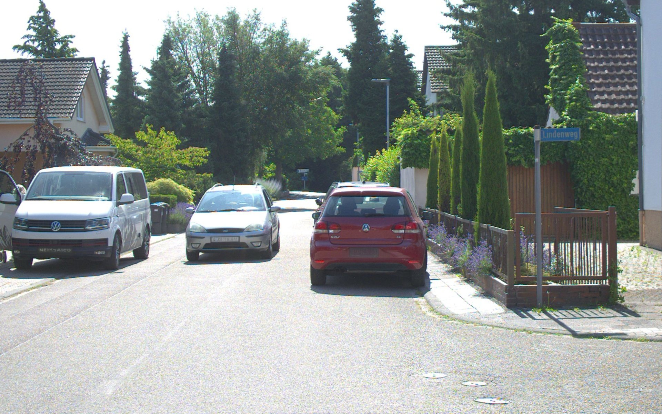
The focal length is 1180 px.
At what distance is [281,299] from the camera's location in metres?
15.7

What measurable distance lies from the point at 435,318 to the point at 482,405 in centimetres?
541

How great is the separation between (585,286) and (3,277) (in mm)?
10193

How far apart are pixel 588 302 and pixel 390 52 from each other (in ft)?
183

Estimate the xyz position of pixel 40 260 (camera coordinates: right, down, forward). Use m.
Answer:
(-5.43, 1.08, 22.26)

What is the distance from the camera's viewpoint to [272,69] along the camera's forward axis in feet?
215

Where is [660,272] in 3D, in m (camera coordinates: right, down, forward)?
(5.18, 1.07, 18.45)

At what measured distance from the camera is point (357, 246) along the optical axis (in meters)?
17.1

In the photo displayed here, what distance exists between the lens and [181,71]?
2359 inches

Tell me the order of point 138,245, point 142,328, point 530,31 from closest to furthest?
point 142,328 < point 138,245 < point 530,31

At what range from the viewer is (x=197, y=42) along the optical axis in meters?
66.2

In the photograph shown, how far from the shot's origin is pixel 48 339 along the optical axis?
12.2 m

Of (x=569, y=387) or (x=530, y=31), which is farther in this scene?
(x=530, y=31)

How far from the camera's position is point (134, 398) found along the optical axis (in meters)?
8.69

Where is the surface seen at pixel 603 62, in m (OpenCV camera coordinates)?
(7.01, -3.55, 30.15)

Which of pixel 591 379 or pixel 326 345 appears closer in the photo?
pixel 591 379

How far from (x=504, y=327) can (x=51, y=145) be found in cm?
2854

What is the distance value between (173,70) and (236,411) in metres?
52.6

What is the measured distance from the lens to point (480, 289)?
16817 millimetres

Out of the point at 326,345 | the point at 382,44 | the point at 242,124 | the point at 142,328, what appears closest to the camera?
the point at 326,345

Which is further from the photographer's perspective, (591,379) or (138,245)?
(138,245)

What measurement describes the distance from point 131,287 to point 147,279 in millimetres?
1266

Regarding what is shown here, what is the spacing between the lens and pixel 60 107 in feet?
125
